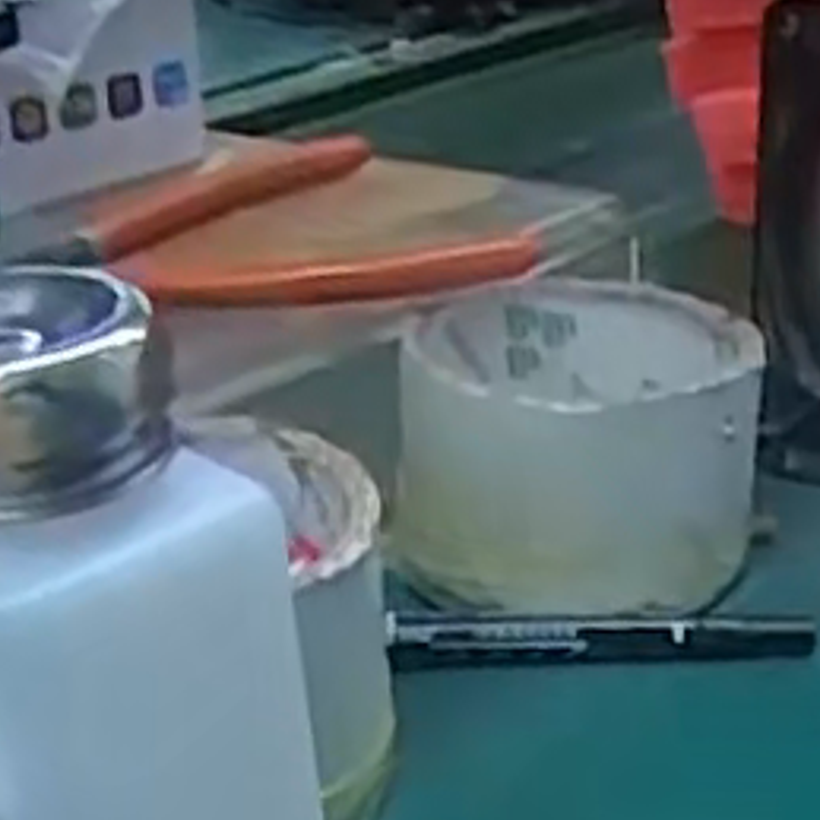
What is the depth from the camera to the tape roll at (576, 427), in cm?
42.4
